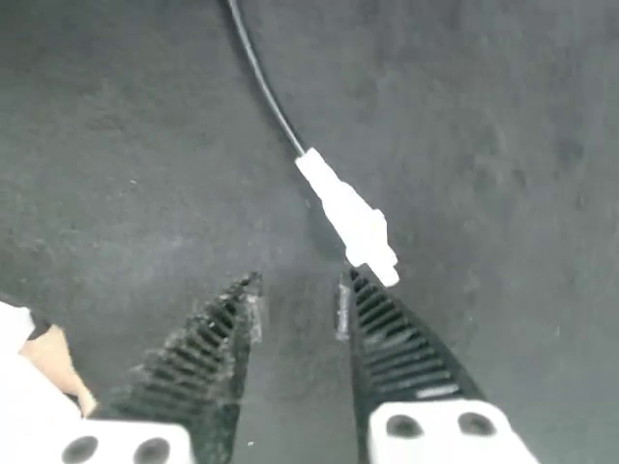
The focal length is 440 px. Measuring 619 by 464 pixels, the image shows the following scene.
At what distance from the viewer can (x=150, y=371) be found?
3.53 inches

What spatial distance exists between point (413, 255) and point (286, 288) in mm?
53

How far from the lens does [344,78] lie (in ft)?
0.475

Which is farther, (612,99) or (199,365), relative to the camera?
(612,99)

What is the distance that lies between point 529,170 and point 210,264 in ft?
0.414

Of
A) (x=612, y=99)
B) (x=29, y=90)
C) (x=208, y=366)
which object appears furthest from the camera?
(x=612, y=99)

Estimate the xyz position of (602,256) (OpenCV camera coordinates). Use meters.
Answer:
(0.127, 0.013, 0.187)

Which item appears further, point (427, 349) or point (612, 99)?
point (612, 99)

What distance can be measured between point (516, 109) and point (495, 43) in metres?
0.025

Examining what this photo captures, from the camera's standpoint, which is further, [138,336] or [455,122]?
[138,336]

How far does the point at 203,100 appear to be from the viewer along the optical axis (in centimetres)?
14.3

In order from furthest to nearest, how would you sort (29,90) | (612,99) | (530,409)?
(530,409) → (612,99) → (29,90)

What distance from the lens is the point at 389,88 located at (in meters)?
0.148

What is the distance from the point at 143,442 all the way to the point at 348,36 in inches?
4.87

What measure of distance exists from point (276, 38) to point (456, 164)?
78 millimetres

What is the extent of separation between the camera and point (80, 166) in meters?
0.148

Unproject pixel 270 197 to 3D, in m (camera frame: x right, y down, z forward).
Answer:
(-0.012, -0.010, 0.160)

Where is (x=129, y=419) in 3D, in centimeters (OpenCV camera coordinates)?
(-3.1, 3.5, 7.9)

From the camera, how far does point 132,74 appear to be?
138mm

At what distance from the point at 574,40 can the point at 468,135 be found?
4.6cm

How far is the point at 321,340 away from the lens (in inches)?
7.43

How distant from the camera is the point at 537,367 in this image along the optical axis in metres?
0.210

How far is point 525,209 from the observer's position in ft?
0.568
